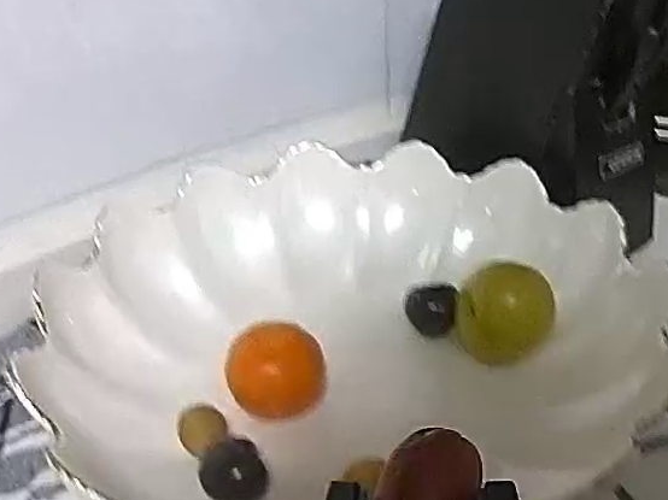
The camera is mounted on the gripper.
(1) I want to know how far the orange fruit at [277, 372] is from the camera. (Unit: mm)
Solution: 313 mm.
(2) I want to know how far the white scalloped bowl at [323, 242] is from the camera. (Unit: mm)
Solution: 414 mm.
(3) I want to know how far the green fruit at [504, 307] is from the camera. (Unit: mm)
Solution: 338 mm.
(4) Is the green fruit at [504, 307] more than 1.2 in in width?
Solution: Yes.
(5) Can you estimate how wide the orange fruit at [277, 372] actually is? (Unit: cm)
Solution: 4.4 cm.
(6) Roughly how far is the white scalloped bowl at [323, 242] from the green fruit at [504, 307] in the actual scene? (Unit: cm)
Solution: 12.6 cm.
